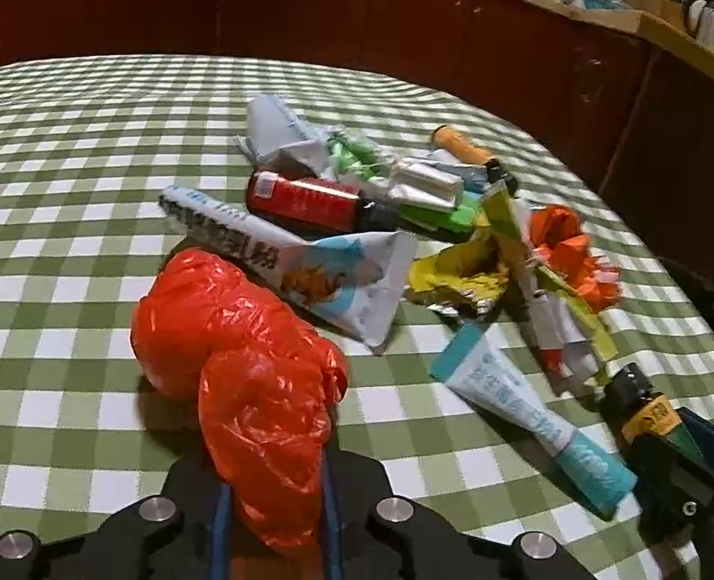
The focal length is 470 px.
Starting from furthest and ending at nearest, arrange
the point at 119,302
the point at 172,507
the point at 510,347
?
the point at 510,347 > the point at 119,302 > the point at 172,507

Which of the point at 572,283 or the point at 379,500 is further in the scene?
the point at 572,283

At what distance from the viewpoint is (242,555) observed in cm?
10.1

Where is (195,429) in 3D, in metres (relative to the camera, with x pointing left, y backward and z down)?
(0.046, -0.125, 0.041)

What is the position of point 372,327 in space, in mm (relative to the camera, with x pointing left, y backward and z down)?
(-6, -166, 13)

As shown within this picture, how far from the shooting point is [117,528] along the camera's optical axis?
0.210 feet

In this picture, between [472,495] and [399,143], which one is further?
[399,143]

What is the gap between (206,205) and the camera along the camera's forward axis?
0.164 meters

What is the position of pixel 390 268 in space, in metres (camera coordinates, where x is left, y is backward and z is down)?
(-0.012, -0.171, -0.008)

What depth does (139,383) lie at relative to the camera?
0.431ft

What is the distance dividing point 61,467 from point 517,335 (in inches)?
6.94

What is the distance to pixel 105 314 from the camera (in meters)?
0.148

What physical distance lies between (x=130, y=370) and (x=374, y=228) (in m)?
0.118

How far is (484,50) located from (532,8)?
0.254 m

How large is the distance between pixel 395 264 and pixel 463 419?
0.060 m

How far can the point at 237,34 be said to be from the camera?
5.706 feet

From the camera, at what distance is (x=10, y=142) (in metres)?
0.230

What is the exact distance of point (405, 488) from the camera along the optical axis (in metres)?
0.127

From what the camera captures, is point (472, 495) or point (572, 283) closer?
point (472, 495)

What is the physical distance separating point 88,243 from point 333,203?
108 millimetres

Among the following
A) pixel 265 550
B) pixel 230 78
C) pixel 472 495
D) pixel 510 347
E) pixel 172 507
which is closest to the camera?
pixel 172 507

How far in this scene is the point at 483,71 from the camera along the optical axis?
1.552m

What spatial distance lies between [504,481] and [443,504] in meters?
0.025
